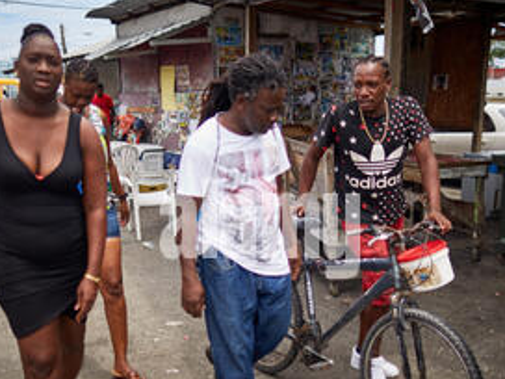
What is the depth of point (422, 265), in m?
2.693
